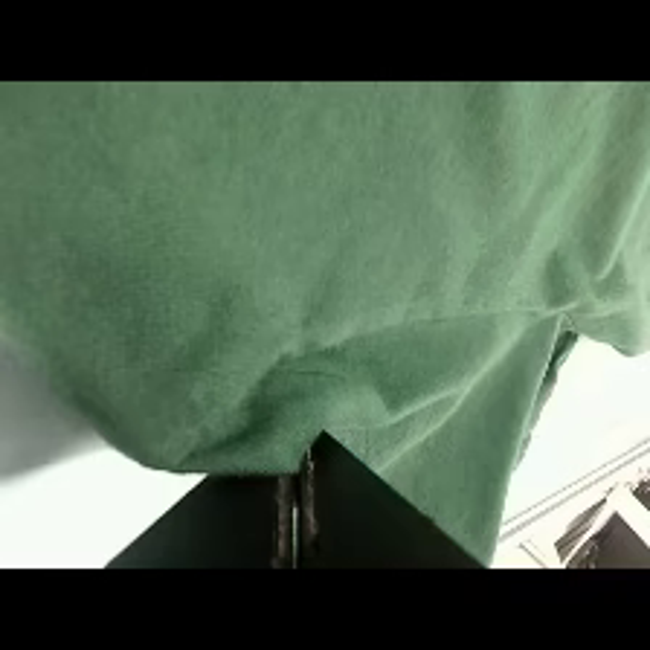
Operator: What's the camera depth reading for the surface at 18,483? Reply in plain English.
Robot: Seen from the camera, the surface at 18,483 lies at a depth of 13.3 centimetres.
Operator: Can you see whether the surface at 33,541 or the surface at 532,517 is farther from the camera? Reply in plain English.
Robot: In this photo, of the surface at 33,541 and the surface at 532,517, the more distant one is the surface at 532,517.
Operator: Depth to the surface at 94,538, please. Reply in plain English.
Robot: Judging by eye, the surface at 94,538 is 15.9 centimetres from the camera.
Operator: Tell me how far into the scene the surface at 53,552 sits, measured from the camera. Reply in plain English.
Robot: In camera coordinates, the surface at 53,552 has a depth of 15.3 centimetres.
